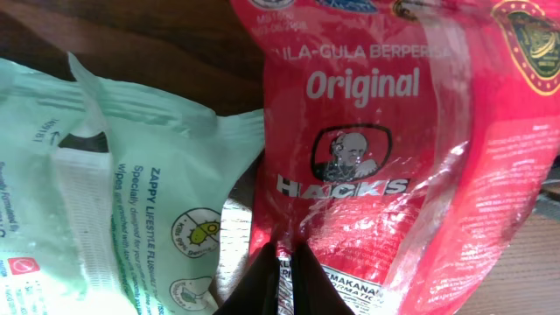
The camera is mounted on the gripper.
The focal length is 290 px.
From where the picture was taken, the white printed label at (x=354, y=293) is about 8.6 cm away.
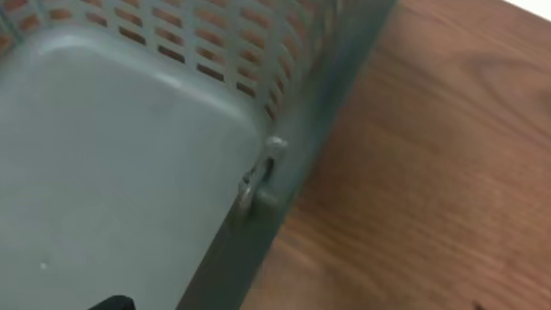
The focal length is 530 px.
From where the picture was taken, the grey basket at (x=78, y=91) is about 48.5 cm away.
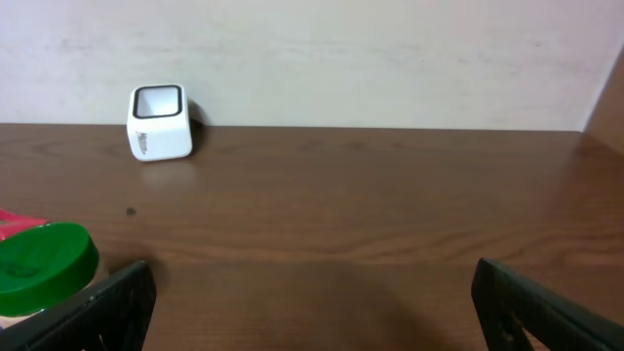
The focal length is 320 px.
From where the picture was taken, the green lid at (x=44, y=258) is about 20.7 cm away.
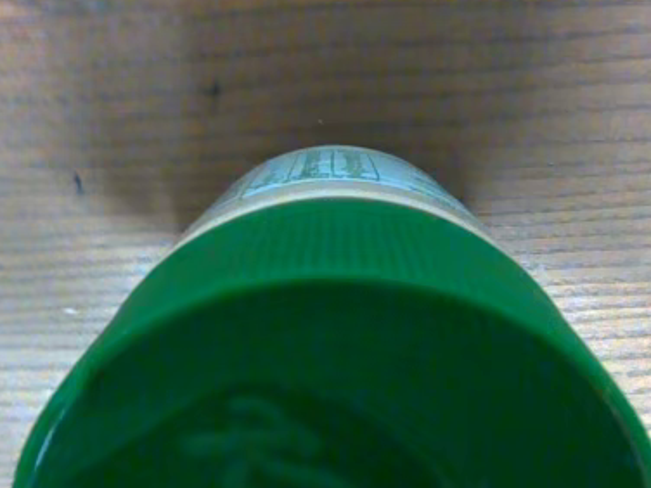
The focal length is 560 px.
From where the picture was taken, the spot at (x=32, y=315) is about 13.8 cm away.
